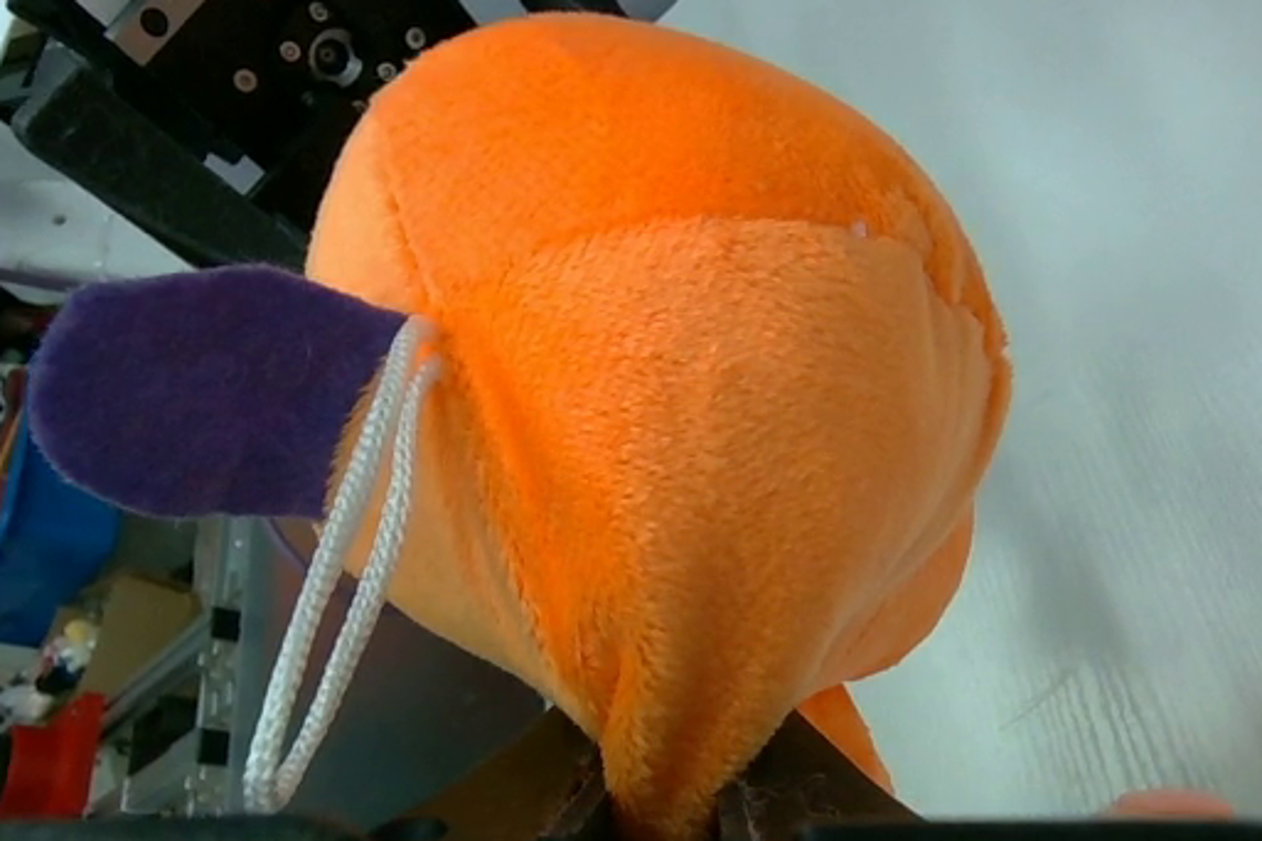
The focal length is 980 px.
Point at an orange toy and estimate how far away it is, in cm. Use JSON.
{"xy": [702, 350], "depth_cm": 8.7}
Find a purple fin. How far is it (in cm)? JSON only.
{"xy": [200, 392], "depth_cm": 8.9}
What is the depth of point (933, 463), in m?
0.103
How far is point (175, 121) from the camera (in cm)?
24.5
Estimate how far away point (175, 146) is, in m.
0.227
